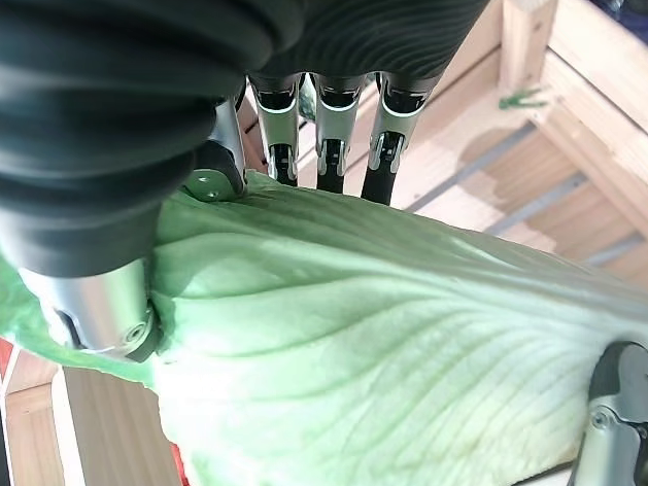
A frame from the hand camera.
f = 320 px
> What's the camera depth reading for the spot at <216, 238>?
3.8in
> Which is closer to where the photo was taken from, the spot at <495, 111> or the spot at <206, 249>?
The spot at <206, 249>
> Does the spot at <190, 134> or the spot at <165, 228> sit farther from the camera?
The spot at <165, 228>
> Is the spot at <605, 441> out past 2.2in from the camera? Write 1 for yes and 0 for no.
1
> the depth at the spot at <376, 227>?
4.6in
